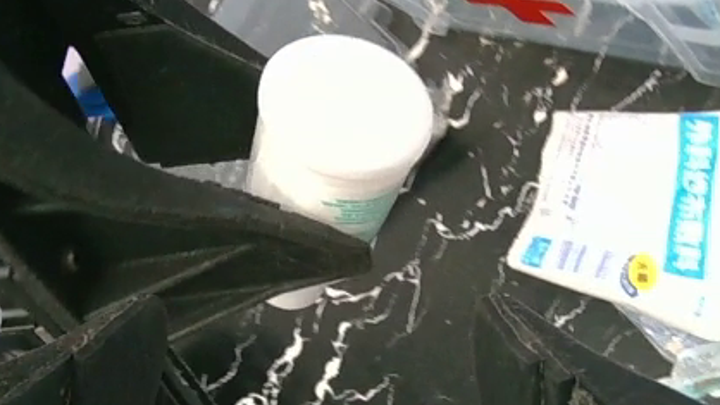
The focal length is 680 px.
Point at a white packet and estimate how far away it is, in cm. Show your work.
Pixel: (660, 216)
Edges: (629, 307), (692, 112)
Span in pixels = √((692 − 629)² + (307 − 112)²) = 205 px
Real span ≈ 8.8 cm
Distance = focal length × real span ÷ span in pixels = 680 × 8.8 ÷ 205 = 29.2 cm
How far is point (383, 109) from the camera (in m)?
0.168
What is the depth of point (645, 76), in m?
0.321
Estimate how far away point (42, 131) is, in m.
0.135
